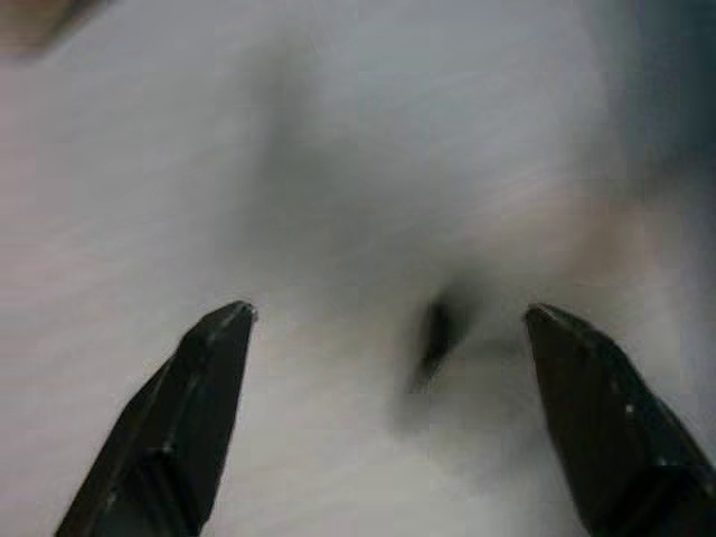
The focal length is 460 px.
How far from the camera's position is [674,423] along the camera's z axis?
2.83 inches

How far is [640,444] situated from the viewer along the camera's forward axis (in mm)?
69

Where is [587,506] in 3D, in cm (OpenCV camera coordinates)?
(4.0, 4.3, 8.1)

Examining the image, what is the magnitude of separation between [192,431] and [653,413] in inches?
2.91

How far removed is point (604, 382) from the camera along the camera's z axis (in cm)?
7.9

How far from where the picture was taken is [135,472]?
0.063 m

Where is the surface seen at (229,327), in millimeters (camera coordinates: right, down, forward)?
(-27, 12, 93)

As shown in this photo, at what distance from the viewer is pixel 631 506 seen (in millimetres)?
71

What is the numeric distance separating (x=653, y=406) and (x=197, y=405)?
75 mm

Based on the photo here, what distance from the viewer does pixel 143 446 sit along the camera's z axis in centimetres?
6.5

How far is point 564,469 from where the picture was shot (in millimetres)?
91

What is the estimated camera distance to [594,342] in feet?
0.280

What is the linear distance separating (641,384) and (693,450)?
0.039 ft

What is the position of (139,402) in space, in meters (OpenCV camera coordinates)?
(-0.036, 0.022, 0.072)

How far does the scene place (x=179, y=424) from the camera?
0.069 meters
